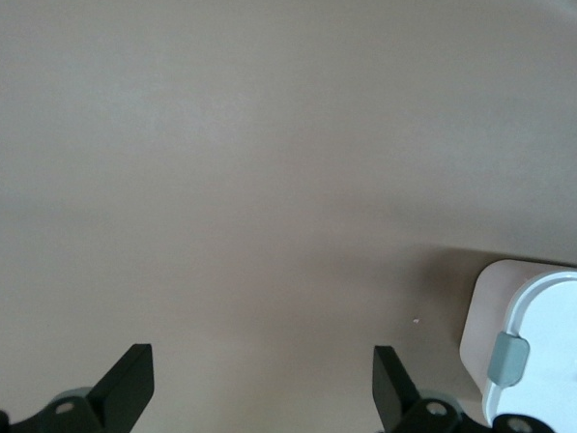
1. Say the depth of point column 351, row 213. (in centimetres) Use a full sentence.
Point column 351, row 213 sits 57.8 centimetres from the camera.
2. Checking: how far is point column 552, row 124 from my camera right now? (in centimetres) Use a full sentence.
The distance between the lens and point column 552, row 124 is 55.6 centimetres.
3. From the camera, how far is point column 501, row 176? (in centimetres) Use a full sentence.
The camera is separated from point column 501, row 176 by 56.8 centimetres.
